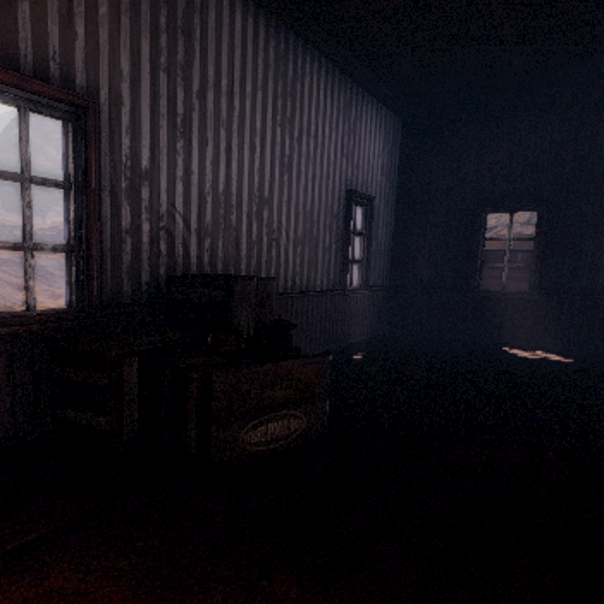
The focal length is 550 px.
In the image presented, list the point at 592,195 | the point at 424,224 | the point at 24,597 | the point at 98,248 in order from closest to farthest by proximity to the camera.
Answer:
1. the point at 24,597
2. the point at 98,248
3. the point at 592,195
4. the point at 424,224

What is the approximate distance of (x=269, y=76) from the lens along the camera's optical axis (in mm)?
6126

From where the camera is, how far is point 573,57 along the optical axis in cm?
813

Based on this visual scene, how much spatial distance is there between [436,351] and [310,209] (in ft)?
9.48

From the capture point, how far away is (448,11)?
6623 millimetres

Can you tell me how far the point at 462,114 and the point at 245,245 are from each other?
581 centimetres

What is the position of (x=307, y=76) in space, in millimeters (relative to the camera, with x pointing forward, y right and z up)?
(6942, -14, 2629)

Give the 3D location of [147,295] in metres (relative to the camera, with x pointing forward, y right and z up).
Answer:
(4.49, -1.32, 0.05)

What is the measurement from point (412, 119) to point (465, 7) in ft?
12.6

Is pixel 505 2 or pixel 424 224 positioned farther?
pixel 424 224

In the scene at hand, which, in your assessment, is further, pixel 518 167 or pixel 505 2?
pixel 518 167

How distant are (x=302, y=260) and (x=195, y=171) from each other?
2437 mm

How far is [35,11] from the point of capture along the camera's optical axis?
11.3ft

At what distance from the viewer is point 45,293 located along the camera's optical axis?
181 ft

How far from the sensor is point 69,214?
3.79m

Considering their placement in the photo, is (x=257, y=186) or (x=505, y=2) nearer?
(x=257, y=186)

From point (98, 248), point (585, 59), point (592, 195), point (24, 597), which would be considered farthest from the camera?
point (592, 195)

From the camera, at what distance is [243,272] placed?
588 centimetres

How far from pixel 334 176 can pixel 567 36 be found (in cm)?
305

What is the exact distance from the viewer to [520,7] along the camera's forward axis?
21.7ft

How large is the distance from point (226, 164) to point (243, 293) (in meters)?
1.83

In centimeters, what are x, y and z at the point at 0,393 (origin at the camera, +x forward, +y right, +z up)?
(320, -191, -58)

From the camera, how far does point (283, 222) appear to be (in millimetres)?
6633
